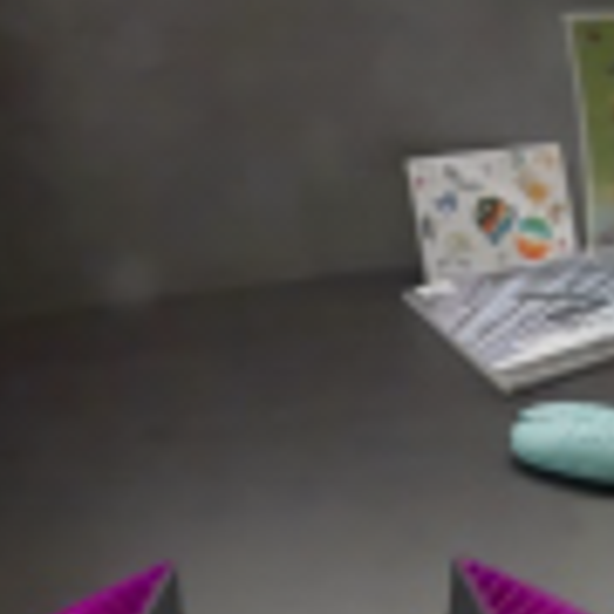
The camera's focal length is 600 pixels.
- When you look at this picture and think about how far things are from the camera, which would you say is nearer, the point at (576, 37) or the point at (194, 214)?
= point at (576, 37)
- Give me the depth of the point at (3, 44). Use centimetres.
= 70
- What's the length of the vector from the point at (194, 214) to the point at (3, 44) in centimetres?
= 38
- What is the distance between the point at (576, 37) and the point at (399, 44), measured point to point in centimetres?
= 22
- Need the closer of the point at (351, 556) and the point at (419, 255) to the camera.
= point at (351, 556)
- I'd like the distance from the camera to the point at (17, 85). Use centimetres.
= 72
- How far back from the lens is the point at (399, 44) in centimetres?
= 68
